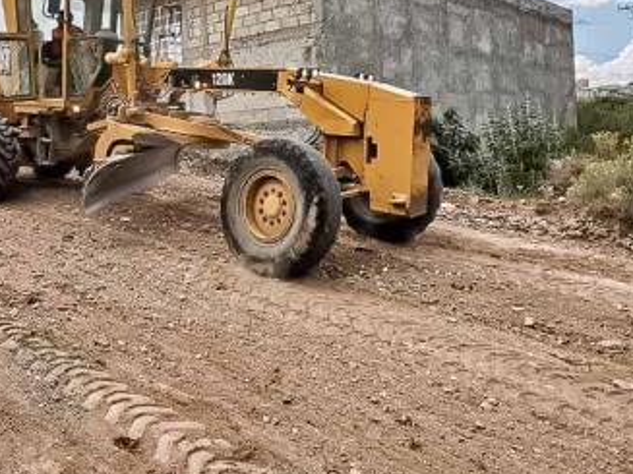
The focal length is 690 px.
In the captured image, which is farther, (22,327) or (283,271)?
(283,271)

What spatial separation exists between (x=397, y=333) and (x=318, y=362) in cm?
59

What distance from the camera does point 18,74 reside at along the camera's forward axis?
297 inches

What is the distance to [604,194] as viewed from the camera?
24.5 ft

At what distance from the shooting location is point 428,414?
3.14 meters

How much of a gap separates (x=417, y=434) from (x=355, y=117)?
9.69ft

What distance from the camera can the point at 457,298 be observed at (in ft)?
15.4

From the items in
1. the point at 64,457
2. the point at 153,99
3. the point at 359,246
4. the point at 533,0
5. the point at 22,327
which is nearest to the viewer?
the point at 64,457

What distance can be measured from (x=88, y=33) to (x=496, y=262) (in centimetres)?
487

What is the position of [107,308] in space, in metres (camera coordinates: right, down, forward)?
(-1.30, 0.43, 4.29)

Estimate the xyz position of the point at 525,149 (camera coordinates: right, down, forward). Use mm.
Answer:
(3593, -1561, 12289)

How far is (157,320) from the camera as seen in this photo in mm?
4150

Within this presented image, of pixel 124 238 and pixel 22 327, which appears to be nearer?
pixel 22 327

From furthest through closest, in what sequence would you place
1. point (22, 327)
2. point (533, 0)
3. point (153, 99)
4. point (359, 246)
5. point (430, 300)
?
point (533, 0)
point (153, 99)
point (359, 246)
point (430, 300)
point (22, 327)

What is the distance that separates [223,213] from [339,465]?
9.68 ft

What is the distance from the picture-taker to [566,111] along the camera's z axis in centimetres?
1746

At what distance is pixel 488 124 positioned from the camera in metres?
13.1

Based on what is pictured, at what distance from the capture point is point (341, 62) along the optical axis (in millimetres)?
10308

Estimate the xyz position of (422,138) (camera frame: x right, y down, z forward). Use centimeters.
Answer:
(79, -76, 528)

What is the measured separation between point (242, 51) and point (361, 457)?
936 centimetres

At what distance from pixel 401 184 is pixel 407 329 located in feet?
4.79

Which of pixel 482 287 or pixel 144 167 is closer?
pixel 482 287

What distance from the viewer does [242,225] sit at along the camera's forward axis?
5.26 meters
